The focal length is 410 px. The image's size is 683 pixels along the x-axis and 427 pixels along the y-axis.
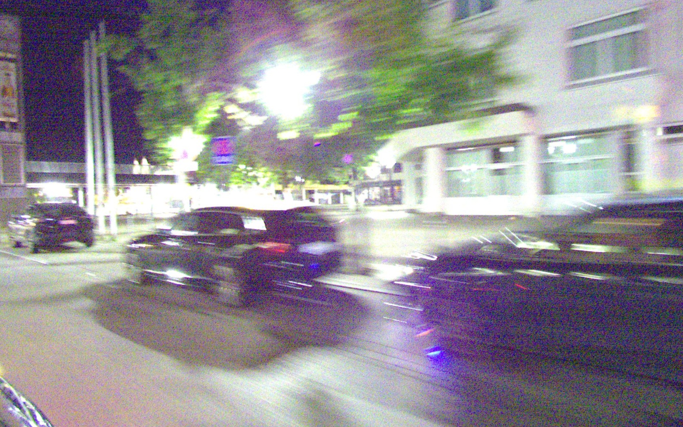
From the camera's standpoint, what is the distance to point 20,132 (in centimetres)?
3026

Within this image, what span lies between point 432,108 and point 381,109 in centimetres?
102

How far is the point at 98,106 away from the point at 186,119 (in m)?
7.44

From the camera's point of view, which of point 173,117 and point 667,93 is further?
point 667,93

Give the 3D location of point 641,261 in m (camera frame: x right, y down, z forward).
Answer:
(2.16, 0.34, 2.93)

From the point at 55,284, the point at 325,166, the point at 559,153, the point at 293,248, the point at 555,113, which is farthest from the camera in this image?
the point at 325,166

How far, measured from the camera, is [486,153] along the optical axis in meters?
19.6

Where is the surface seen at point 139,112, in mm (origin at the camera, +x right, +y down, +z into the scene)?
(-5760, -2791, 11741)

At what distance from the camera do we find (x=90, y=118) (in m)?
17.3

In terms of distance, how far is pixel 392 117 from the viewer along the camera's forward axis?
747 cm

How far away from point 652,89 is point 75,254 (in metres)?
19.4

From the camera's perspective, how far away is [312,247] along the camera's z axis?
5.80 m

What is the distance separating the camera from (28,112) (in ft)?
100

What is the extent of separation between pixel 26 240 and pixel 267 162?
15473 millimetres

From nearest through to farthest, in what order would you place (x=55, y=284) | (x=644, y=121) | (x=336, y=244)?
(x=336, y=244), (x=55, y=284), (x=644, y=121)

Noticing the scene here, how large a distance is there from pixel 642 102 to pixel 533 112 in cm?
358

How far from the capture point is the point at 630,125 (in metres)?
15.6

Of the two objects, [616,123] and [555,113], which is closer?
[616,123]

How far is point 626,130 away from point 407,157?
11934 mm

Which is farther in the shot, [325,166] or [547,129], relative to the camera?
[325,166]

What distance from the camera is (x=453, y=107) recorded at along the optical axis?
21.4 ft

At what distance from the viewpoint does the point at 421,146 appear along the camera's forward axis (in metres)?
20.0

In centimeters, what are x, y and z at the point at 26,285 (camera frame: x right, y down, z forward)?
(-591, 132, 786)
